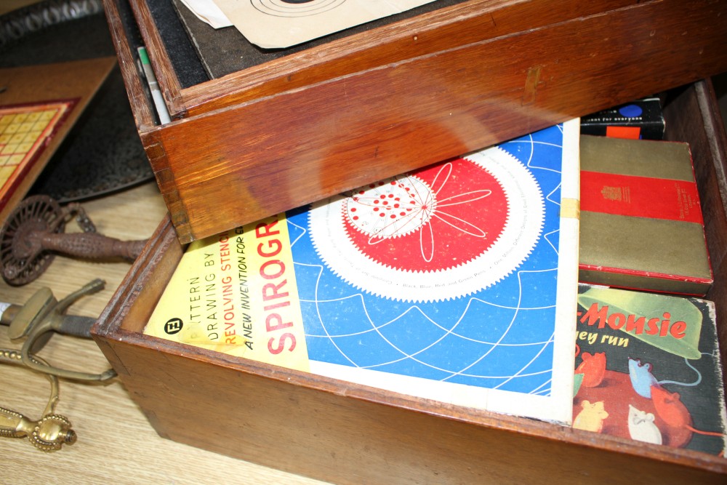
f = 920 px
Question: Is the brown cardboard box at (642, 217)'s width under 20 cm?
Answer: Yes

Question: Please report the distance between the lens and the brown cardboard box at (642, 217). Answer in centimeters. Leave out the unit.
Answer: 73.7

